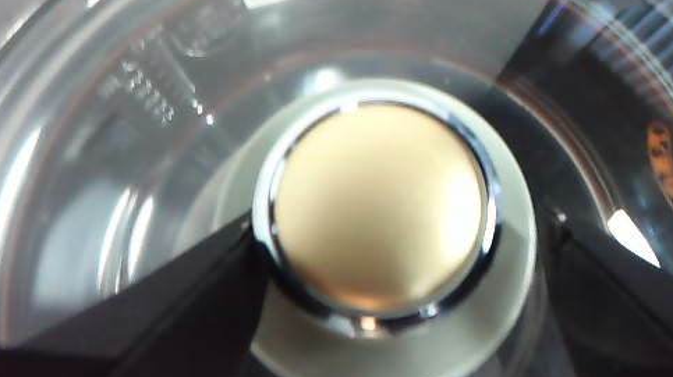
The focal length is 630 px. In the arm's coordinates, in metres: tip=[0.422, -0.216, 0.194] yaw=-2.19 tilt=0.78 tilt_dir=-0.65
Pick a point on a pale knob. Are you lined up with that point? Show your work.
Pale knob: at (378, 206)
Going straight down, the gripper lands at: (405, 223)
Gap right in the image: about -0.005 m
Gap up in the image: about -0.001 m
Image right, in the arm's axes = (cos(yaw), sin(yaw)) = (cos(-2.19), sin(-2.19)) = (-0.580, -0.814)
Image up, in the arm's axes = (-sin(yaw), cos(yaw)) = (0.814, -0.580)
Move = gap right * image right + gap up * image up = -0.005 * (-0.580, -0.814) + (-0.001) * (0.814, -0.580) = (0.002, 0.005) m
New position = tip + move = (0.422, -0.216) + (0.002, 0.005) = (0.424, -0.211) m
Length of the move = sqrt(0.002^2 + 0.005^2) = 0.005 m
Lined up (within 0.02 m)? 0.005 < 0.02, so yes
